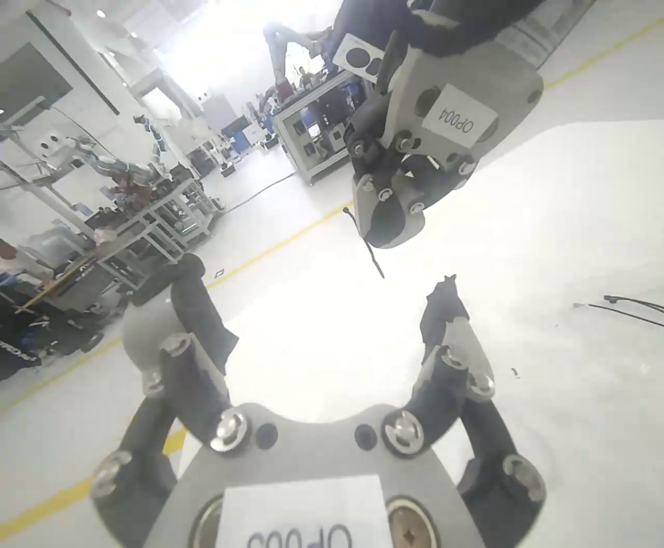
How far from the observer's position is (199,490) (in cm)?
5.2

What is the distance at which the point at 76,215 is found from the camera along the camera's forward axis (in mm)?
3394

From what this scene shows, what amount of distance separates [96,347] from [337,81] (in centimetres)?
421.2

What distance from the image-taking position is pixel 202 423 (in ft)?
0.219

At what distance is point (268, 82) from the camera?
5.635 meters

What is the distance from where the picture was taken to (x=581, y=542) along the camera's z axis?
6.66 inches

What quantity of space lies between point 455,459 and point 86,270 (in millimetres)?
4367

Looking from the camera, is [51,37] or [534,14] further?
[51,37]

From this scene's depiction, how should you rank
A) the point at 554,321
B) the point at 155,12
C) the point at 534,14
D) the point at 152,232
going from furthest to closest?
the point at 155,12 → the point at 152,232 → the point at 554,321 → the point at 534,14

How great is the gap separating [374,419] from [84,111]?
7.003 meters

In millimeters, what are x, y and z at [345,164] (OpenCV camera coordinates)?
(359, -1489, 3203)

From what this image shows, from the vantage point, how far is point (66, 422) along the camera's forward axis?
6.105 ft

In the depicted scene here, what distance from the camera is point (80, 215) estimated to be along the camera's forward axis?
11.352 feet

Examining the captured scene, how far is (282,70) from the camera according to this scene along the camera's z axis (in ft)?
9.376

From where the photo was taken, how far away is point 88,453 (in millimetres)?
1498

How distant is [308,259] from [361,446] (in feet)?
6.323

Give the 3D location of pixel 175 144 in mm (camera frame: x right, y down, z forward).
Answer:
(-3347, -2974, 5368)

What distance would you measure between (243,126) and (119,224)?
4.263 m

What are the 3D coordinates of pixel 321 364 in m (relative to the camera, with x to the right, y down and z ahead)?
(0.003, 0.151, 0.377)

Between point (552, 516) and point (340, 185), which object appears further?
point (340, 185)

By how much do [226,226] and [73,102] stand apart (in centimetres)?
396.8

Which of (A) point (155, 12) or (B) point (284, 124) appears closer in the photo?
(B) point (284, 124)

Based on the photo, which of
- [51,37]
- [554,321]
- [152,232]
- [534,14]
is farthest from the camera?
[51,37]
